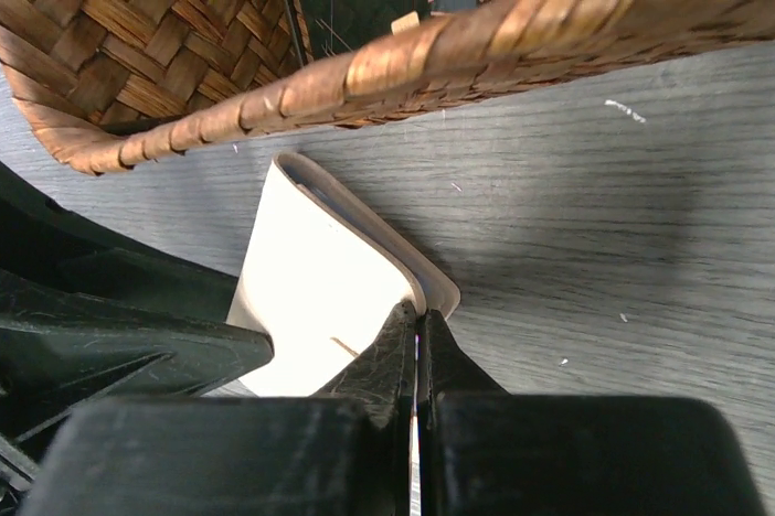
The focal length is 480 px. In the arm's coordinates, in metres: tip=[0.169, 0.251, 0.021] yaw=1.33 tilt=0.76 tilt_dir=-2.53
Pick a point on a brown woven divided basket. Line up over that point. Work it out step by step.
Brown woven divided basket: pixel (110, 61)
Spot straight below the gripper: (437, 306)
Gap right in the image ≈ -0.042 m
Gap up in the image ≈ 0.074 m
Image right, in the arm's axes = (cos(yaw), sin(yaw)) = (cos(1.33), sin(1.33)) = (0.238, 0.971)
Image up, in the arm's axes = (-sin(yaw), cos(yaw)) = (-0.971, 0.238)
Move = gap right × image right + gap up × image up = -0.042 × (0.238, 0.971) + 0.074 × (-0.971, 0.238) = (-0.082, -0.023) m
Target = tip + move = (0.169, 0.251) + (-0.082, -0.023) = (0.087, 0.228) m
Distance to move = √((-0.082)² + (-0.023)²) = 0.085 m
Already lined up (within 0.02 m)? 0.085 ≥ 0.02, so no
